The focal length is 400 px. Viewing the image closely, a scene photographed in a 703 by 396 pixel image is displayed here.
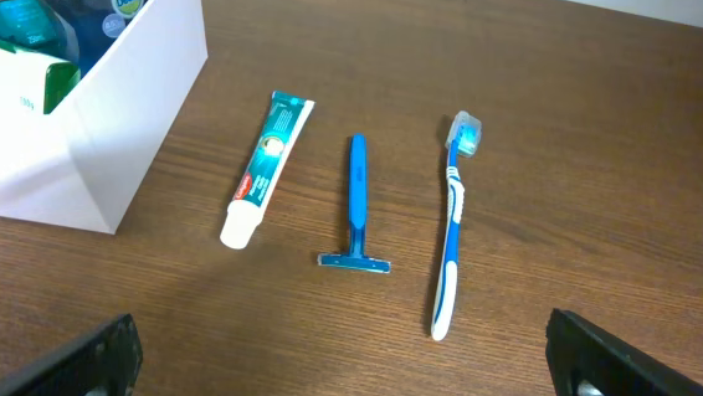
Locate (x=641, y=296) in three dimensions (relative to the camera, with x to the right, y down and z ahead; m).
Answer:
(0.188, 0.064, 0.270)

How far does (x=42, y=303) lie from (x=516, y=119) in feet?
1.211

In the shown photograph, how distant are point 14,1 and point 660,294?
456 millimetres

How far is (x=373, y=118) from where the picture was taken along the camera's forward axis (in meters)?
0.333

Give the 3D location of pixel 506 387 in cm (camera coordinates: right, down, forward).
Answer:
(8.2, 10.1, 21.9)

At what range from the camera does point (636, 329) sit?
0.255 metres

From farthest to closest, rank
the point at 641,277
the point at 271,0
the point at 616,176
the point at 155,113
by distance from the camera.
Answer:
the point at 271,0 > the point at 616,176 > the point at 641,277 > the point at 155,113

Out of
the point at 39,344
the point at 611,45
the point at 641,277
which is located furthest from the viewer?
the point at 611,45

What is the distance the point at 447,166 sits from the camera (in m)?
0.302

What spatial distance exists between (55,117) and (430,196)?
0.739 ft

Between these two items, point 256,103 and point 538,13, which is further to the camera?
point 538,13

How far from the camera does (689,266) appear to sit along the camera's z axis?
0.293 metres

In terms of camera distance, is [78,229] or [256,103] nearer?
[78,229]

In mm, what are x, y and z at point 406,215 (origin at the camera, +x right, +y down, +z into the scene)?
(37, 12, 278)

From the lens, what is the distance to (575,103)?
1.299 feet

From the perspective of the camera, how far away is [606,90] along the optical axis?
0.421 meters

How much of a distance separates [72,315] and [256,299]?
9.4 centimetres

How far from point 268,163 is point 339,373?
137 mm

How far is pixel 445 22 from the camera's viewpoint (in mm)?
454

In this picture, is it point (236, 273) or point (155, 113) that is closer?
point (236, 273)

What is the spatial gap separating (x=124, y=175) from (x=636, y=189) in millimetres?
378

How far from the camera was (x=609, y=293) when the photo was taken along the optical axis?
0.267m

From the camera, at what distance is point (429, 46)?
41.6 centimetres
